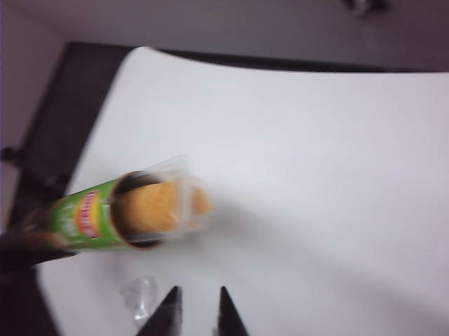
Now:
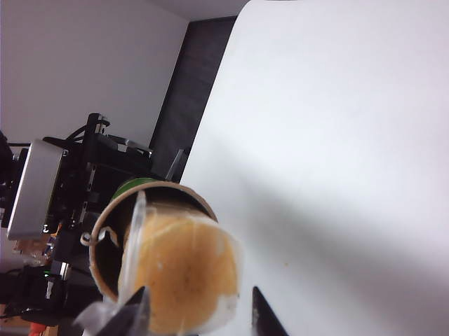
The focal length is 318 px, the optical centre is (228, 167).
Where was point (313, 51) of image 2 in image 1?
[199, 105]
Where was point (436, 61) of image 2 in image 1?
[287, 129]
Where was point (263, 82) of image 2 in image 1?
[153, 125]
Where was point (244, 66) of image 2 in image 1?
[134, 106]
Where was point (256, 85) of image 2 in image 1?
[146, 126]
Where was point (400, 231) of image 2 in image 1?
[264, 257]
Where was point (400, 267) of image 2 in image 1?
[263, 286]
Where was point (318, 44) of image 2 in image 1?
[202, 99]
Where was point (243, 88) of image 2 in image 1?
[133, 127]
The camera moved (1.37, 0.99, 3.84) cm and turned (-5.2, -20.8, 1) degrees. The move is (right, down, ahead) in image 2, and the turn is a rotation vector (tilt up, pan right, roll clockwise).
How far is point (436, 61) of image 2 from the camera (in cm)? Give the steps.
Match in image 1: (287, 129)
Lens distortion: small
Corrected for the turn = (287, 129) rotated by (5.2, 20.8, -1) degrees = (423, 89)
Shift in y = 89 − 61 = 28 px
Pixels from centre = 89 − 167 = -78 px
Depth = (focal length × move down − pixels from centre × move ahead) / shift = (318 × 0.99 − (-78) × 3.84) / 28 = (314.82 − (-299.52)) / 28 = 614.34 / 28 = 21.9 cm
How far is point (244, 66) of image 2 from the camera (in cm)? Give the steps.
Match in image 1: (134, 106)
Lens distortion: small
Corrected for the turn = (134, 106) rotated by (5.2, 20.8, -1) degrees = (250, 79)
Shift in y = 79 − 66 = 13 px
Pixels from centre = 79 − 167 = -88 px
Depth = (focal length × move down − pixels from centre × move ahead) / shift = (318 × 0.99 − (-88) × 3.84) / 13 = (314.82 − (-337.92)) / 13 = 652.74 / 13 = 50.2 cm
